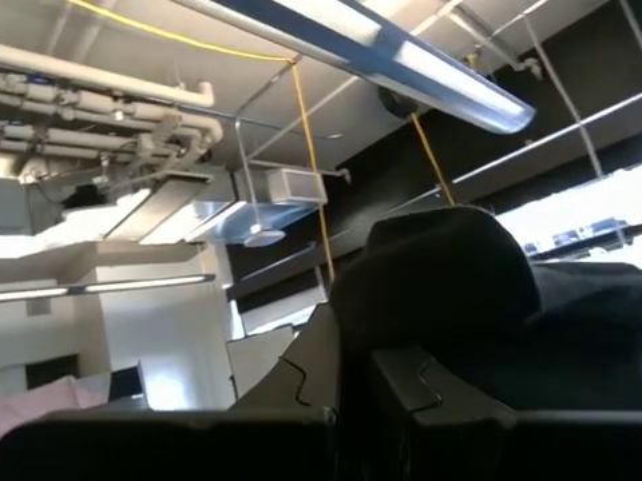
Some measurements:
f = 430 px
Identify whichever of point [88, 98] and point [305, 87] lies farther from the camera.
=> Checking point [88, 98] against point [305, 87], the farther from the camera turns out to be point [305, 87].
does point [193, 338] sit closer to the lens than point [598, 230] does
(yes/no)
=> No.
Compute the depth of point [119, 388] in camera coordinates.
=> In camera coordinates, point [119, 388] has a depth of 4.54 m.
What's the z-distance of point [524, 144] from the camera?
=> Point [524, 144] appears at a camera distance of 3.26 m.
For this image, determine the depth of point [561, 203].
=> Seen from the camera, point [561, 203] lies at a depth of 3.18 m.
